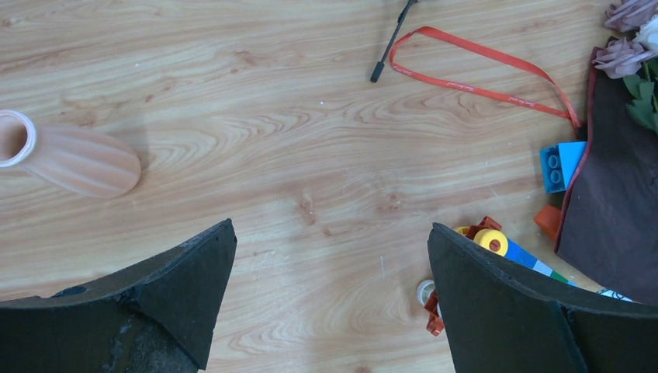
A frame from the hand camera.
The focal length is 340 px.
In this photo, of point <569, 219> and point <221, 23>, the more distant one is point <221, 23>.
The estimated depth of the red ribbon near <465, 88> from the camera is 368 mm.
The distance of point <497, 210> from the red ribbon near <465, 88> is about 137 mm.
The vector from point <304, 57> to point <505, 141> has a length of 239 mm.
